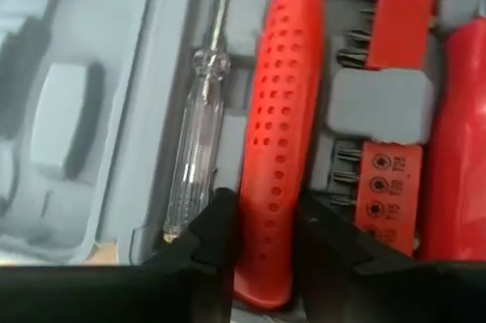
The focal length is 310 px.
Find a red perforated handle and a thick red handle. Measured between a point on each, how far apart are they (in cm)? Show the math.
Red perforated handle: at (285, 120), depth: about 8.6 cm
Thick red handle: at (476, 140), depth: about 8.1 cm
Gap across the image: about 5.0 cm
Depth gap = 8.6 - 8.1 = 0.5 cm
Total distance = sqrt(gap across the image^2 + depth gap^2) = sqrt(5.0^2 + 0.5^2) = 5.0 cm
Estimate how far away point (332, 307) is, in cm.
6.4
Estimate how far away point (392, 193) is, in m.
0.084
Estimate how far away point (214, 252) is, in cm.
6.2
